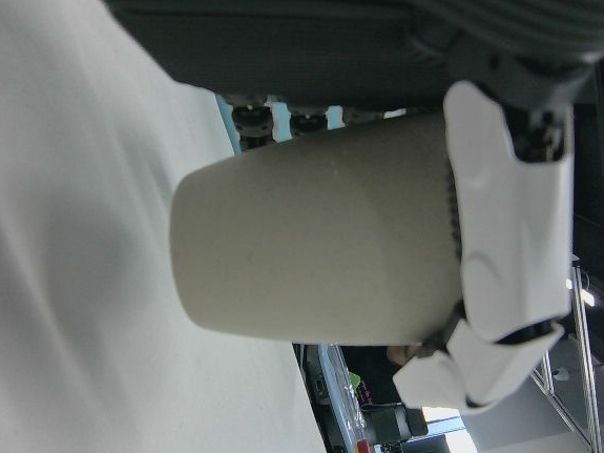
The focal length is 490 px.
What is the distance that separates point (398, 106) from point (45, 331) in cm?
12.2

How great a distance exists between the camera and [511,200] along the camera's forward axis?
0.250 feet

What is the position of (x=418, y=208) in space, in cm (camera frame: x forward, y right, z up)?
(10.3, 2.5, 0.4)

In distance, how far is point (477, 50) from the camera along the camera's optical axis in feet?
0.234

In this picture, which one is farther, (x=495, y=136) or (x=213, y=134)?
(x=213, y=134)

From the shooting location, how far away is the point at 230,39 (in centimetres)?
8.3

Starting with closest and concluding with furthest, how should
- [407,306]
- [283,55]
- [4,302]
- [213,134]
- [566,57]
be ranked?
[566,57] → [283,55] → [407,306] → [4,302] → [213,134]

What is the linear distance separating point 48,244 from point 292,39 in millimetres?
119

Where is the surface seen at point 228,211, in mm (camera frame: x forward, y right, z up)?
(122, -19, 4)

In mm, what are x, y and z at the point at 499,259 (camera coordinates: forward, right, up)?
(82, 33, -6)

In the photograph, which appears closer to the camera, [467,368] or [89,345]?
[467,368]

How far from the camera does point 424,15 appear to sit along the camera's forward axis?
0.072m

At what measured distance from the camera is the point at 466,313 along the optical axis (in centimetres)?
9.3

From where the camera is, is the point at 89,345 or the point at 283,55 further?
the point at 89,345

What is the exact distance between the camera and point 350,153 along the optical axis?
0.366 ft

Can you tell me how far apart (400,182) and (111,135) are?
16.8cm

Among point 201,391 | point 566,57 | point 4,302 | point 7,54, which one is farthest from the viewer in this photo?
point 201,391

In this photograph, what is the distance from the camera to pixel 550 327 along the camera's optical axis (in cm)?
8.7

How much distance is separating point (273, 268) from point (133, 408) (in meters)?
0.108

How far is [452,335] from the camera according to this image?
0.099m

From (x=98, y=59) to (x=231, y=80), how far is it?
170 millimetres

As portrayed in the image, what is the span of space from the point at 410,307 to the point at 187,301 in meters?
0.060

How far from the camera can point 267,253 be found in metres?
0.116
